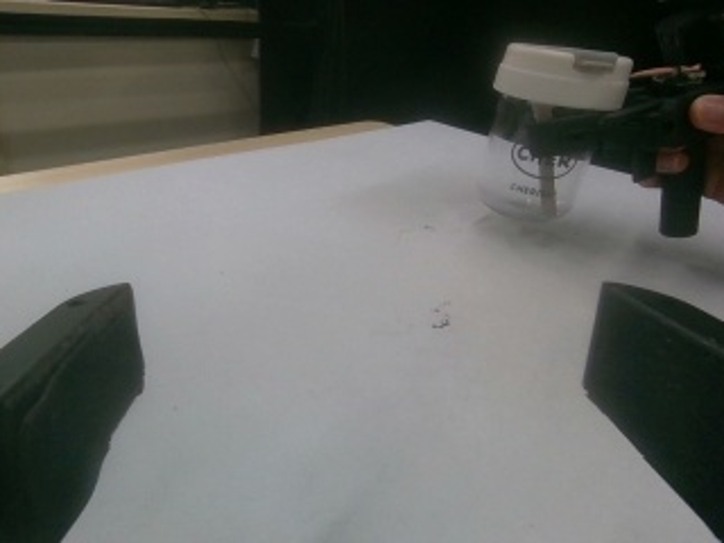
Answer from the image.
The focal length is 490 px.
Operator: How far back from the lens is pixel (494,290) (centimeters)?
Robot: 31.7 cm
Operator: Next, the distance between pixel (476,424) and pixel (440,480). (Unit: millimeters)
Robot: 37 mm
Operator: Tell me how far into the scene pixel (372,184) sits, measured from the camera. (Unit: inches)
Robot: 18.2 in
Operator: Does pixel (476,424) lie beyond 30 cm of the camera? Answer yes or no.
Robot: no
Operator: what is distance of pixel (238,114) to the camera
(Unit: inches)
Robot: 72.7 in
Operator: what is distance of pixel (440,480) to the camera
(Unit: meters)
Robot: 0.186 m
